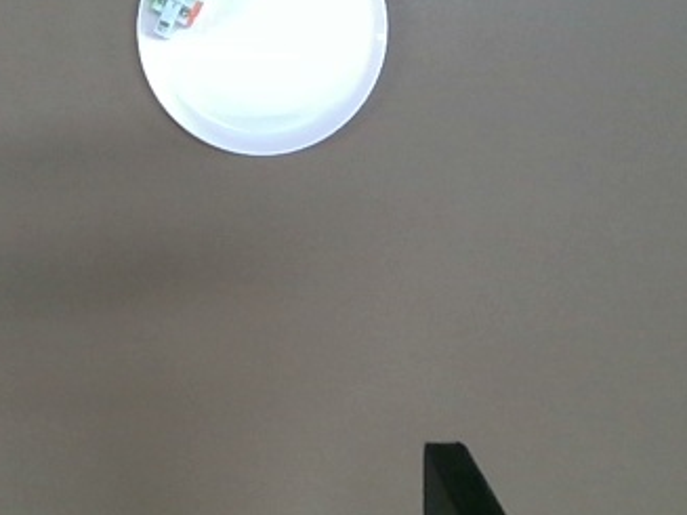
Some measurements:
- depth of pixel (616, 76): 63.2cm
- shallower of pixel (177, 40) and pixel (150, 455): pixel (177, 40)
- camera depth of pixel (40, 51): 58.7cm
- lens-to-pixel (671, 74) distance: 63.6cm
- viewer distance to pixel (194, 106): 60.2cm
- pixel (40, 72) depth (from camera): 59.1cm
